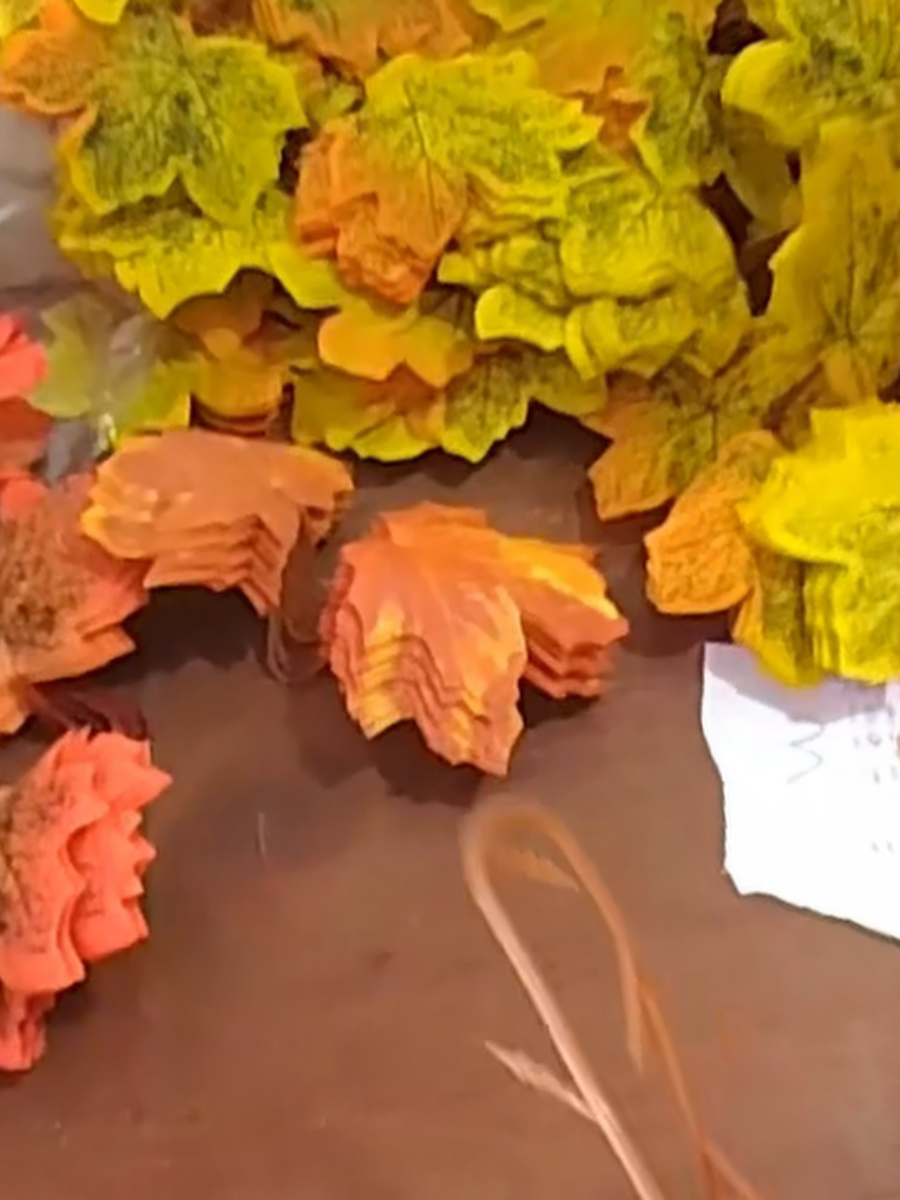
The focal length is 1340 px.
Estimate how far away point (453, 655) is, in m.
0.38
